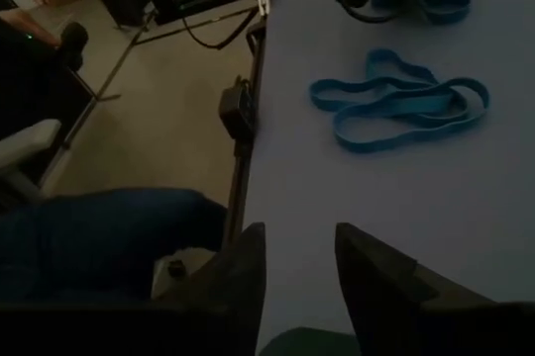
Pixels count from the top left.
(1) Starting from the current fingertip position, how should the arm move in the gripper frame to reach the blue strip at (423, 103)? (Unit: cm) Use signs: + is right and down and forward.
Solution: (13.9, -1.5, 23.3)
